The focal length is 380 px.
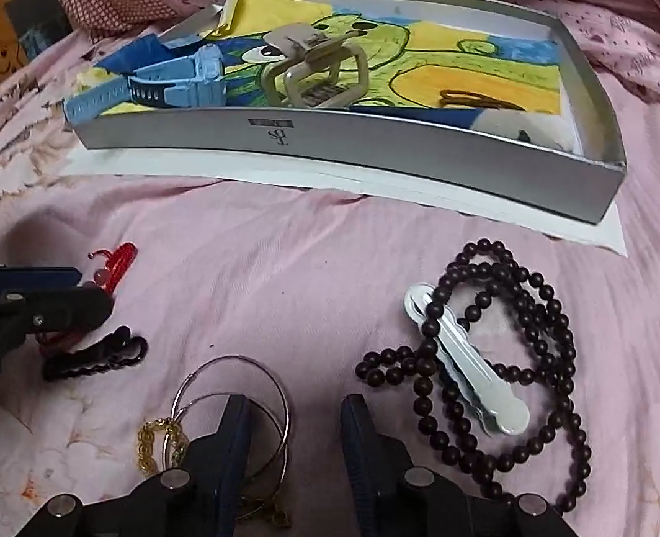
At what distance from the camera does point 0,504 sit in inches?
3.46

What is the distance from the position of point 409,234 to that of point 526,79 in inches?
7.39

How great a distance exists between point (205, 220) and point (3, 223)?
0.568ft

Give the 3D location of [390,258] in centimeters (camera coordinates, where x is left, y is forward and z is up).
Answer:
(-2.4, 15.0, 0.4)

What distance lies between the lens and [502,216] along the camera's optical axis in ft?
0.520

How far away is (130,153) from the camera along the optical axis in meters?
0.225

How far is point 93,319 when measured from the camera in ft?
0.457

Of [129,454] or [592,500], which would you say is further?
[129,454]

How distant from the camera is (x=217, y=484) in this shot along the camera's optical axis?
2.81 inches

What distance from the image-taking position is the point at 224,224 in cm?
16.9

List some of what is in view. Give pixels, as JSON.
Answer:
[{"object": "hoop earrings", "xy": [287, 413]}]

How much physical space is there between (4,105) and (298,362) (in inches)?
21.31

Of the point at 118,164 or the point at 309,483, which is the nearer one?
the point at 309,483

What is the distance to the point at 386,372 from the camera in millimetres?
121

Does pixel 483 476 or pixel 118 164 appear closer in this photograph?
pixel 483 476

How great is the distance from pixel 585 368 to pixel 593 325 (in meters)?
0.020

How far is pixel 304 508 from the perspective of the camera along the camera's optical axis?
3.81 inches

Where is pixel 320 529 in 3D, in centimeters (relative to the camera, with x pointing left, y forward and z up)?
(0.1, 9.2, -7.5)
